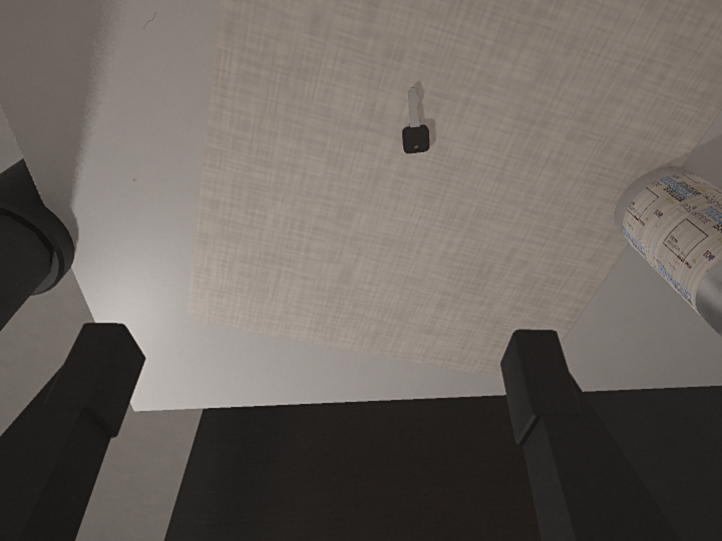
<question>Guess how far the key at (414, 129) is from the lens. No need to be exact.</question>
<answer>14 inches</answer>
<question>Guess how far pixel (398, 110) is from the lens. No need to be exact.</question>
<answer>14 inches</answer>
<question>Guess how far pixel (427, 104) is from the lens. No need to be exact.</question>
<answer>13 inches</answer>
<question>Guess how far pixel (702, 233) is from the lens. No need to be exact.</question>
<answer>12 inches</answer>
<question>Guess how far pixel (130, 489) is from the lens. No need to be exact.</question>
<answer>86 inches</answer>
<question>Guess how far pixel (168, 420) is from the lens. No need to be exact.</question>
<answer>76 inches</answer>
